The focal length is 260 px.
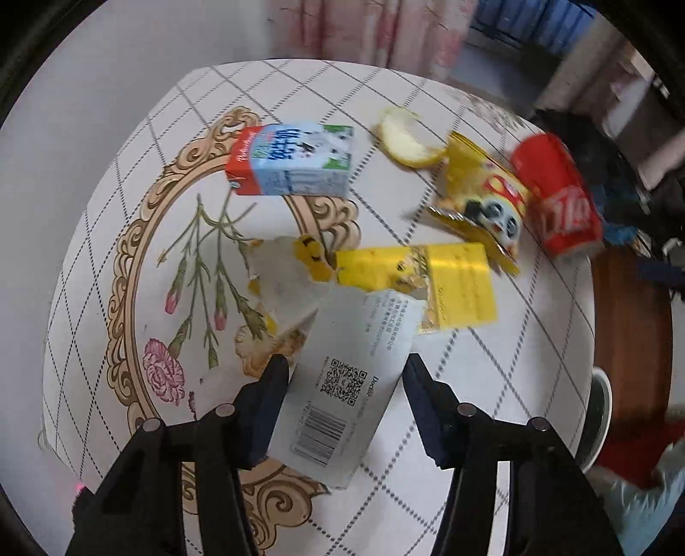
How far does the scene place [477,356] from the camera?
14.1 centimetres

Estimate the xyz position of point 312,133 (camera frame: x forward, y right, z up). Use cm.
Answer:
(14.2, -2.0, 9.8)

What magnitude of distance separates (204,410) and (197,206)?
0.441ft

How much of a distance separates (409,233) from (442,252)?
0.079 feet

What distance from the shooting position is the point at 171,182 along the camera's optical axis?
0.163 metres

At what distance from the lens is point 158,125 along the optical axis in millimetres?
184

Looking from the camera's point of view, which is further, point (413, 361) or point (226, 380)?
point (226, 380)

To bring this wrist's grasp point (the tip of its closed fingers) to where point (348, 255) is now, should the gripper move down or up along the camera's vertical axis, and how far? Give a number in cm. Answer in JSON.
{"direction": "up", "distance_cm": 5.5}

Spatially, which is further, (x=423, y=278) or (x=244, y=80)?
(x=244, y=80)

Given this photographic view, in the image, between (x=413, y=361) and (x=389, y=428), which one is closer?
(x=413, y=361)

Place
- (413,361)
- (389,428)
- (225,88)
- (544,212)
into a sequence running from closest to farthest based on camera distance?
(413,361), (389,428), (544,212), (225,88)

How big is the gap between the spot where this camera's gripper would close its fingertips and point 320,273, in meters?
0.049

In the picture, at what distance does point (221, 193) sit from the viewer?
0.161 metres

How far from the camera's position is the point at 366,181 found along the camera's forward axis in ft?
0.553

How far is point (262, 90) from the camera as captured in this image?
19.8 centimetres

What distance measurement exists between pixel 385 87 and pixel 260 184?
0.586ft

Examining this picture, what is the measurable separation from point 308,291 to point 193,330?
7.4 cm

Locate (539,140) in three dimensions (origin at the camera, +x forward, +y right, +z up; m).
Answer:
(0.150, 0.165, 0.127)

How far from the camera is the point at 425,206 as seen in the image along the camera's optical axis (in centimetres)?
16.6

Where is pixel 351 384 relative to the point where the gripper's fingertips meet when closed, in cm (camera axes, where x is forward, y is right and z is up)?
(-2.8, 0.3, -0.4)

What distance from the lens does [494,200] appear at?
0.473 feet

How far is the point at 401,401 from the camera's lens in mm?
132

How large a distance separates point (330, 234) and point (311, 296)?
0.040 m

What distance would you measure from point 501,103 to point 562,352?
1453 millimetres

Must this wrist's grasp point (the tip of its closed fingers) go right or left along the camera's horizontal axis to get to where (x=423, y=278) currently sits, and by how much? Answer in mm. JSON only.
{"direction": "right", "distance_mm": 44}

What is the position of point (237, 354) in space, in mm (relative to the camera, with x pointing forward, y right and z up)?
(133, -59, -35)

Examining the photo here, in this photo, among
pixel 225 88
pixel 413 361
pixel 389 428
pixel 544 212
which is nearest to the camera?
pixel 413 361
